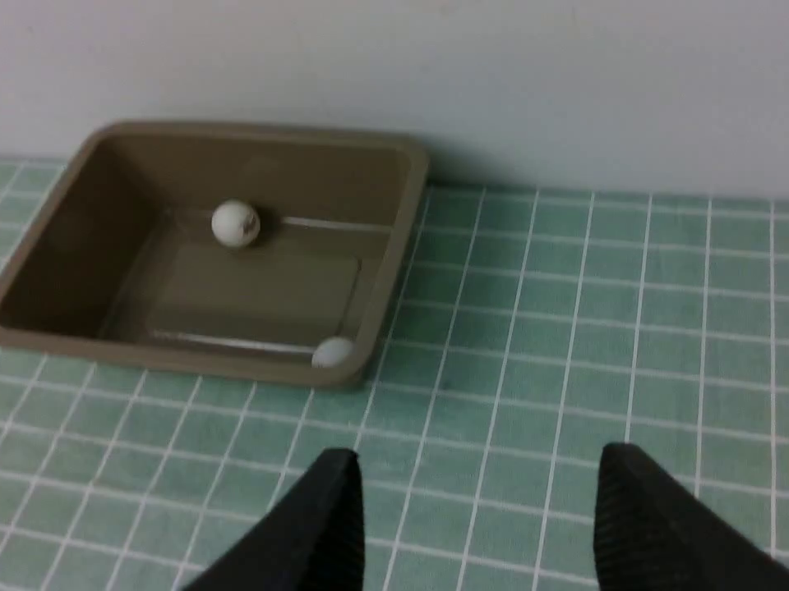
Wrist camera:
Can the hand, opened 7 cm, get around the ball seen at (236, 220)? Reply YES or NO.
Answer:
YES
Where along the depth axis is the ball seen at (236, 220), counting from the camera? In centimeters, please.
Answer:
About 64.4 cm
